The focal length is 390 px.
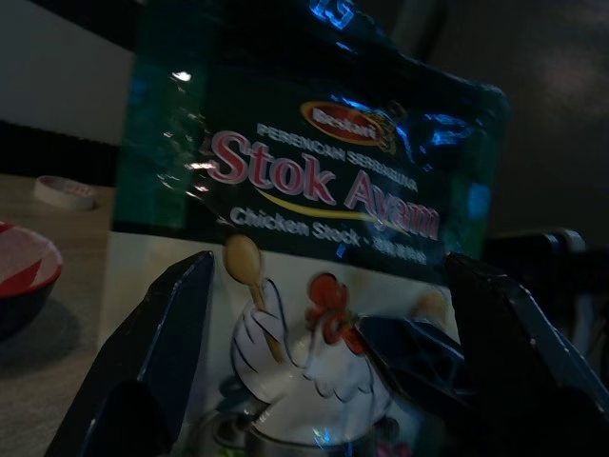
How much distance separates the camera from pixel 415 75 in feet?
0.448

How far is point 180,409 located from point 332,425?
2.16 inches

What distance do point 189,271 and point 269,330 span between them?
0.108ft

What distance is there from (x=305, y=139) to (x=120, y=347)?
8.1 centimetres

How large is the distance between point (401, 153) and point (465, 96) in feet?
0.122

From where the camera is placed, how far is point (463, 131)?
146 mm

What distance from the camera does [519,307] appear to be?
0.076 metres

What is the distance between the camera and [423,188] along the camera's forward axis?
13.7 cm

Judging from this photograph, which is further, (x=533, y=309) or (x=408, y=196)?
(x=408, y=196)

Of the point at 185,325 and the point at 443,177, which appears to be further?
the point at 443,177

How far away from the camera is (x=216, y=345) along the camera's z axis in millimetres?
107

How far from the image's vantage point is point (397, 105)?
0.135m

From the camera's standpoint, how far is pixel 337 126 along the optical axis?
12.5 centimetres

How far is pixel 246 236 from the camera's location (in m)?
0.116

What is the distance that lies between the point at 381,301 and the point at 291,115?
68 mm

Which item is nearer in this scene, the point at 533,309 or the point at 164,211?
the point at 533,309

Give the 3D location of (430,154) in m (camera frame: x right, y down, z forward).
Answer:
(0.043, -0.025, 0.140)

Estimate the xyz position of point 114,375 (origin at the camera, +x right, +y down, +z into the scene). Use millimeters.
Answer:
(-33, 26, 65)

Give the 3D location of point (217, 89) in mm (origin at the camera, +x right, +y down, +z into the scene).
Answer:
(-27, -39, 112)

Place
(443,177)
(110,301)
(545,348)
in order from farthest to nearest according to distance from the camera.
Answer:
(443,177) > (110,301) > (545,348)

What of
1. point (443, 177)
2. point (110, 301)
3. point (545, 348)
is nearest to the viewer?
point (545, 348)

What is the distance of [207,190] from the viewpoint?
11.1 centimetres

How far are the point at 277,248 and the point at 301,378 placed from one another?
1.60 inches
